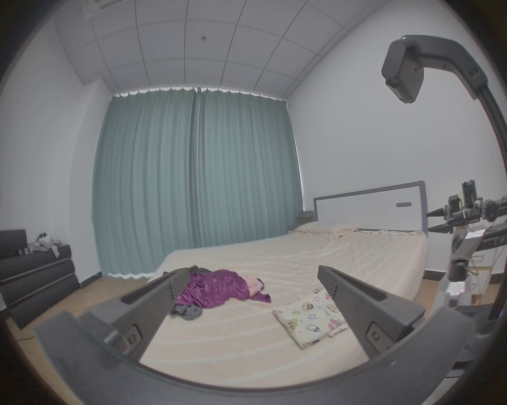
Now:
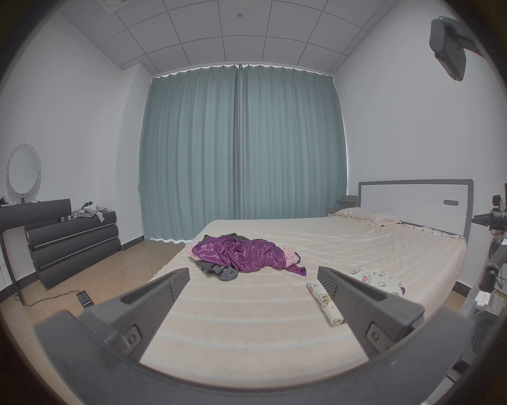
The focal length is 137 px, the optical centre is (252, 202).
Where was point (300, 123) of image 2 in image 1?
[255, 147]
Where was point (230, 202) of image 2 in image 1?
[189, 230]
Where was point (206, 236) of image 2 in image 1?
[165, 273]
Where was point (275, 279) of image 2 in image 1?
[241, 311]
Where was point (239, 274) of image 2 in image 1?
[204, 310]
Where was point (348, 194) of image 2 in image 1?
[304, 210]
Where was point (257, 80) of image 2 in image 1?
[215, 104]
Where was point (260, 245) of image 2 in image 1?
[222, 276]
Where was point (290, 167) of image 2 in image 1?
[247, 190]
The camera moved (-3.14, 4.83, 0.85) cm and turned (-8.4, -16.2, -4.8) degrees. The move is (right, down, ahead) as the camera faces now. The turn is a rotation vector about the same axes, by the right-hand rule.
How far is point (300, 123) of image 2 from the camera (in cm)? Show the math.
Match in image 1: (255, 147)
Lens distortion: too large to triangulate
Depth by eye ≈ 181.2 cm
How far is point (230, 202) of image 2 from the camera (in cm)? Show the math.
Match in image 1: (189, 230)
Lens distortion: small
With the camera's turn undone = (189, 230) rotated by (8.4, 16.2, 4.8) degrees = (231, 205)
Disparity in y = 205 - 202 = 3 px, too small to triangulate
Depth by eye ≈ 186.0 cm
